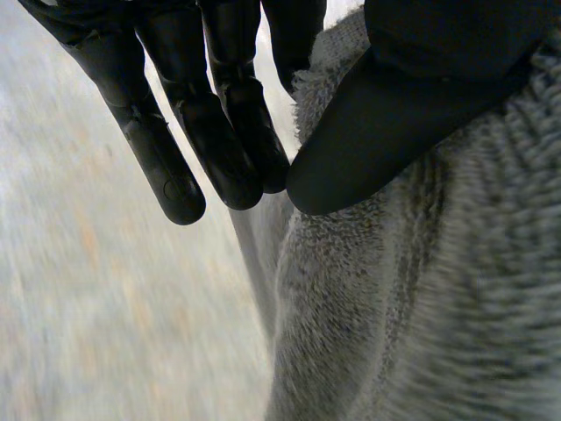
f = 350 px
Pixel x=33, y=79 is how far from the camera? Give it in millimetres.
665 mm.
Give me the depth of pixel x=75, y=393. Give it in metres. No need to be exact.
0.51 m.
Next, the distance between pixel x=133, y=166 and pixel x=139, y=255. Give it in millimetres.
Roughly 167 mm in a straight line.
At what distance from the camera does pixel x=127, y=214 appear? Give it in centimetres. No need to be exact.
Close to 60 cm.
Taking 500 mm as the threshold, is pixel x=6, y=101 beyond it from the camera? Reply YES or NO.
YES
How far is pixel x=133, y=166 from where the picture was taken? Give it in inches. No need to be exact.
25 in or so.
